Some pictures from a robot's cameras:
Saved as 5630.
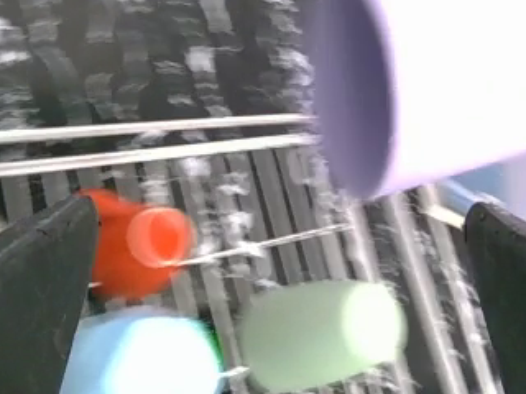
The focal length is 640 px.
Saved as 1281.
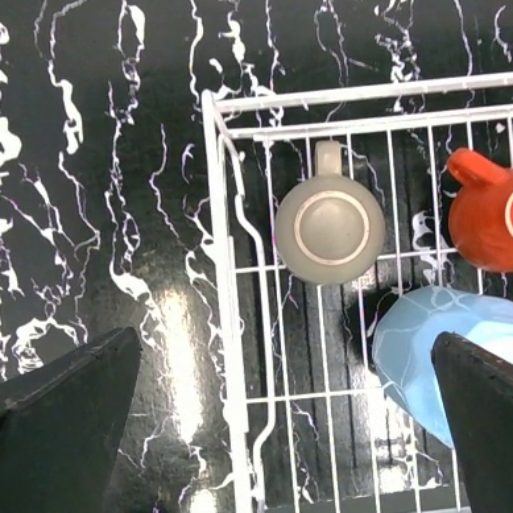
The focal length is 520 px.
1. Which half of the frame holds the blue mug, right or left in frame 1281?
right
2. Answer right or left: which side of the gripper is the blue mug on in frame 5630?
left
